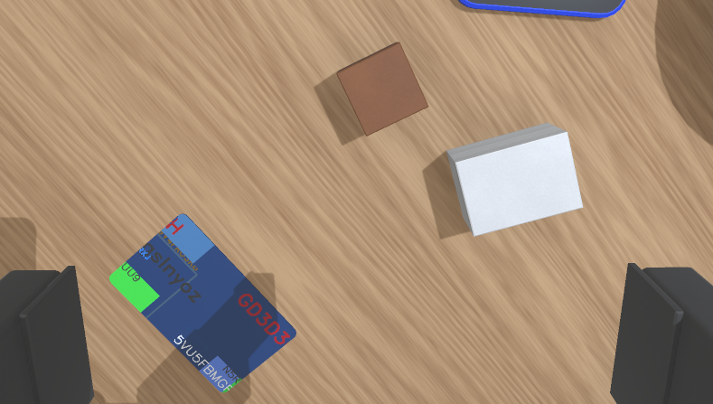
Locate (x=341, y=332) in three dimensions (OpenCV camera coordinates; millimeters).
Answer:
(-8, 67, 347)

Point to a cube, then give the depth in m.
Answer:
(382, 89), 0.287 m

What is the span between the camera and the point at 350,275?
0.339 meters

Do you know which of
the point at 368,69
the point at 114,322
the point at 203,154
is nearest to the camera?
the point at 368,69

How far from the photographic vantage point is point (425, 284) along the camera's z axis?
340mm

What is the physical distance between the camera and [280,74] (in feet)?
1.035

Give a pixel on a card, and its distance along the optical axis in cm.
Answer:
(202,304), 34.3 cm

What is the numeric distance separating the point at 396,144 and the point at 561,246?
0.098 meters

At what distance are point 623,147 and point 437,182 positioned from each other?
3.54 inches

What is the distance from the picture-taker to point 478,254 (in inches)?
13.22

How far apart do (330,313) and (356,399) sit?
51 millimetres

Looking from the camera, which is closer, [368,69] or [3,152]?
[368,69]

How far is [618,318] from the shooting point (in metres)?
0.343

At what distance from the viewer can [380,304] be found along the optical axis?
343 mm

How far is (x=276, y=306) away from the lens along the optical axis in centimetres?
34.4

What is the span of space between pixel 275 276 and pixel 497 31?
16.0 cm

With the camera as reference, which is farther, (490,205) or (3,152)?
(3,152)

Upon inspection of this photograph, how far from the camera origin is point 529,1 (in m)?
0.299

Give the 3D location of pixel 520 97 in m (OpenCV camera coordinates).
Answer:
(0.078, -0.050, 0.317)

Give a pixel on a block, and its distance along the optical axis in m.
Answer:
[515, 178], 0.293 m
